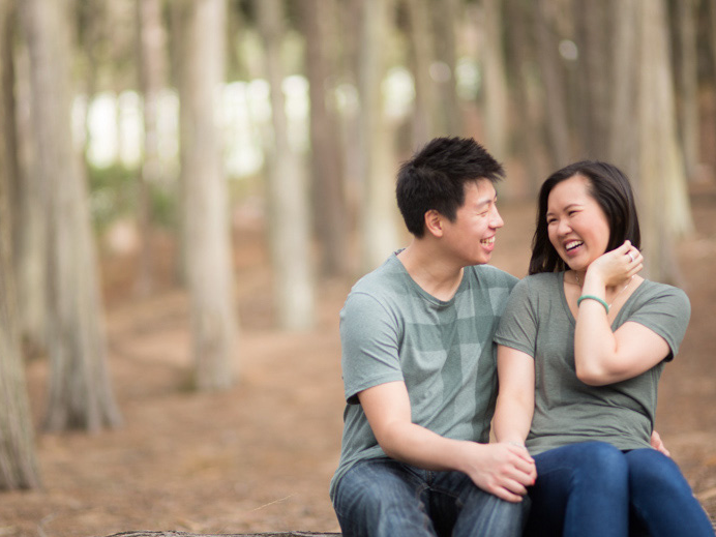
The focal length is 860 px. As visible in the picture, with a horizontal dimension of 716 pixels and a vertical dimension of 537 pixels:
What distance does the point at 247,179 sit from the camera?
31.4 m

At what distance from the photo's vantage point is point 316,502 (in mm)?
6505

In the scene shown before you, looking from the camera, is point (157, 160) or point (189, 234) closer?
point (189, 234)

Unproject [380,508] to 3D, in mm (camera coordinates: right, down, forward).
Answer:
(68, 742, 2682)

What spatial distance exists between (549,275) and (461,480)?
0.79m

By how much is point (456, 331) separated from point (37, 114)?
6962mm

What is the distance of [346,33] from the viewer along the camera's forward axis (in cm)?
2146

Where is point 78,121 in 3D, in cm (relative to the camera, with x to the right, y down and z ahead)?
(-665, -349, 2022)

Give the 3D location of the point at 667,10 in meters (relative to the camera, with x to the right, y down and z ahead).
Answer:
(7.35, -6.12, 20.77)

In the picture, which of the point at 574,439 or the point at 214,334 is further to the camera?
the point at 214,334

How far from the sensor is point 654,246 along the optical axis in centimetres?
1040

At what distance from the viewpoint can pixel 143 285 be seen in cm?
1900

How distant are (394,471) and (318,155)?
1340cm

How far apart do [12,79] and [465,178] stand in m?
12.2

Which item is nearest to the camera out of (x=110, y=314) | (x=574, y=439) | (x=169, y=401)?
(x=574, y=439)

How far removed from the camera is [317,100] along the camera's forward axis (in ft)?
50.0

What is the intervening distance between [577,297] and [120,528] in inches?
150

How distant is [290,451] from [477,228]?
19.2ft

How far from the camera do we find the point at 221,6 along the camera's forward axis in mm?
10782

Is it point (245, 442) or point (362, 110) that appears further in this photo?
point (362, 110)

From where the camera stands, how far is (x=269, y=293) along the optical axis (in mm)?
16852

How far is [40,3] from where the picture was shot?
28.4 feet

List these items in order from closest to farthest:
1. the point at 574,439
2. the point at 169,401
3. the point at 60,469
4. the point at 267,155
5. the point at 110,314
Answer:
the point at 574,439
the point at 60,469
the point at 169,401
the point at 267,155
the point at 110,314
